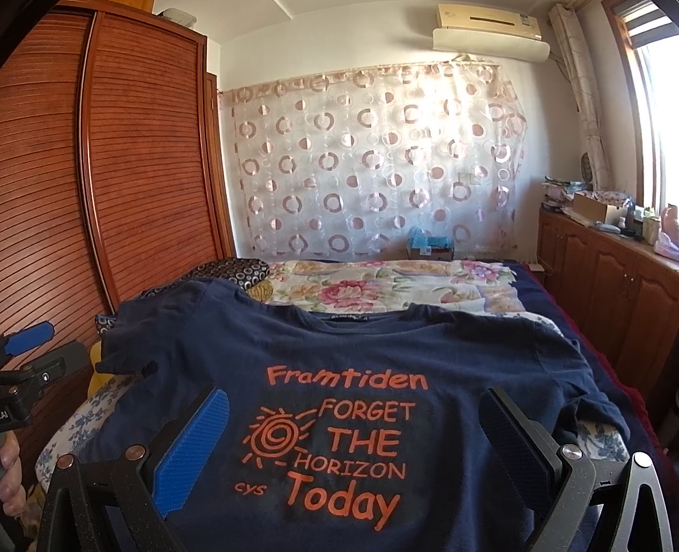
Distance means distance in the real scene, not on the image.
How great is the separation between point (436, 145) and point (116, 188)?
1844mm

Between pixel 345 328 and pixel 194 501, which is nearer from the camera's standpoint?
pixel 194 501

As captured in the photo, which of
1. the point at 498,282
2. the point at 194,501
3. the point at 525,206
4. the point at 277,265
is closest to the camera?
the point at 194,501

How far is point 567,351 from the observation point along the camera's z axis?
286 millimetres

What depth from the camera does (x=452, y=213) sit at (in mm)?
1950

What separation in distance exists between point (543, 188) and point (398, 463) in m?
2.232

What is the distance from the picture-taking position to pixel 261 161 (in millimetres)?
2100

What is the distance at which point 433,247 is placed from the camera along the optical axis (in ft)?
6.272

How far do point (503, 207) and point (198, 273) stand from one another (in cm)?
199.1

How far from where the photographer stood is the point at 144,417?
25.5 cm

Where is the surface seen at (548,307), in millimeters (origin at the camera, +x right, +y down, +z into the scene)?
(777, 97, 914)

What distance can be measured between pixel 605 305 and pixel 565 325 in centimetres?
63.0

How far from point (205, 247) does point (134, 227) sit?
43.8 centimetres

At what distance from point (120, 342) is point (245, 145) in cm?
211.8

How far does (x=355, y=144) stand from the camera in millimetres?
1941

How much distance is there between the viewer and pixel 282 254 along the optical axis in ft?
7.546

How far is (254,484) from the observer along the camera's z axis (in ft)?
0.619

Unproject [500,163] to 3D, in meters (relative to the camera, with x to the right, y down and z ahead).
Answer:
(1.087, -0.809, 1.744)

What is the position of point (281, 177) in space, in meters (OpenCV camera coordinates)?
(-0.434, -0.736, 2.112)

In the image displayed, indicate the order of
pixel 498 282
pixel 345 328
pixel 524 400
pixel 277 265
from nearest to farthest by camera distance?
pixel 524 400
pixel 345 328
pixel 498 282
pixel 277 265

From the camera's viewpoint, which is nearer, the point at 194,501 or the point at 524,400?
the point at 194,501

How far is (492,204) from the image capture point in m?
1.850

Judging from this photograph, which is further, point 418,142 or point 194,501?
point 418,142
